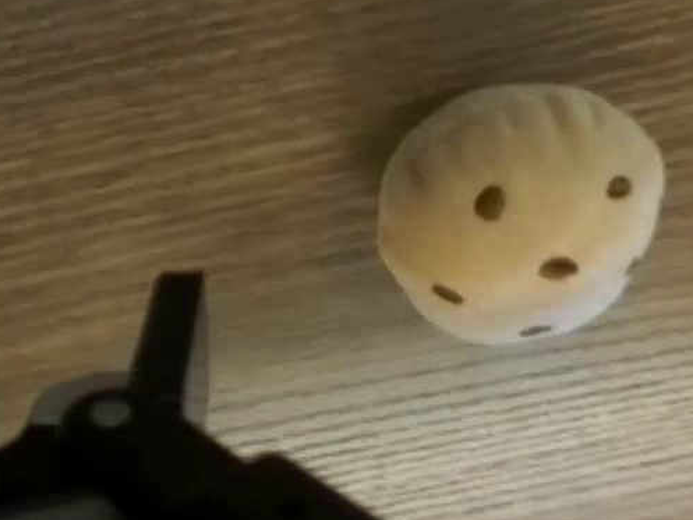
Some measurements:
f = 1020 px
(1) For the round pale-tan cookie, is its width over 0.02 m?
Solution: yes
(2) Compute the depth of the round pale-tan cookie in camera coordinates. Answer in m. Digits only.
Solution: 0.170
